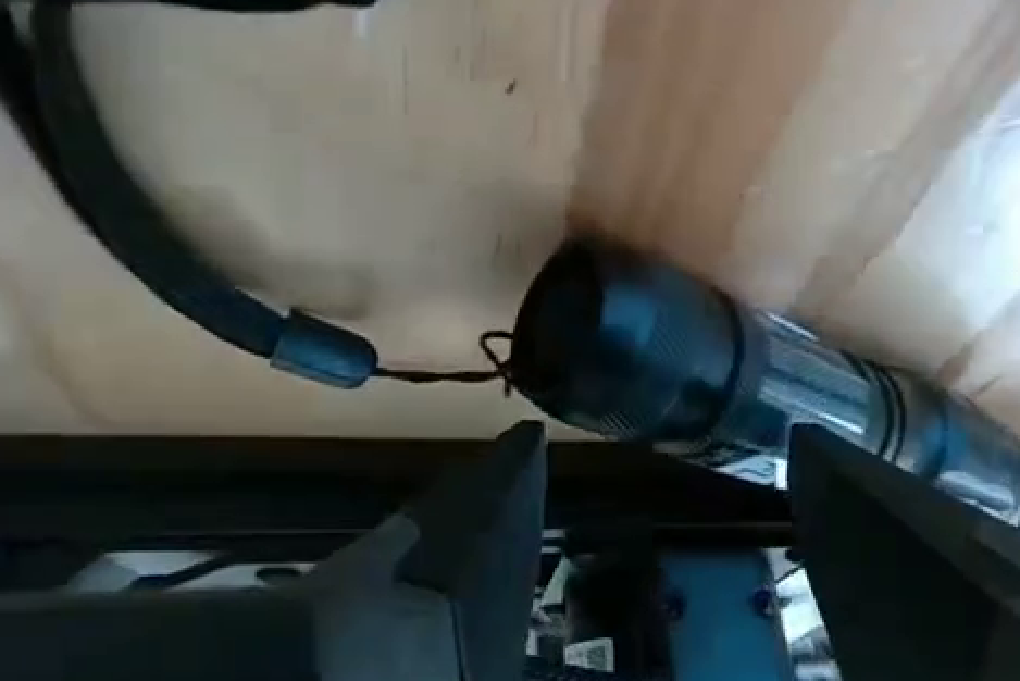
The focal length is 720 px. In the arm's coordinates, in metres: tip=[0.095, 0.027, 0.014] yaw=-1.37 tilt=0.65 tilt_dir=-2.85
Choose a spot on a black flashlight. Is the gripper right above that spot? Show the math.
Black flashlight: at (749, 394)
Going straight down, the gripper lands at: (684, 455)
Error right in the image ≈ 0.009 m
Error up in the image ≈ 0.009 m
Image right, in the arm's axes = (cos(yaw), sin(yaw)) = (cos(-1.37), sin(-1.37)) = (0.199, -0.980)
Image up, in the arm's axes = (-sin(yaw), cos(yaw)) = (0.980, 0.199)
Move = error right · image right + error up · image up = 0.009 · (0.199, -0.980) + 0.009 · (0.980, 0.199) = (0.011, -0.007) m
New position = tip + move = (0.095, 0.027) + (0.011, -0.007) = (0.106, 0.020) m
Length of the move = √(0.011² + (-0.007)²) = 0.013 m
Lined up (within 0.02 m)? 0.013 < 0.02, so yes
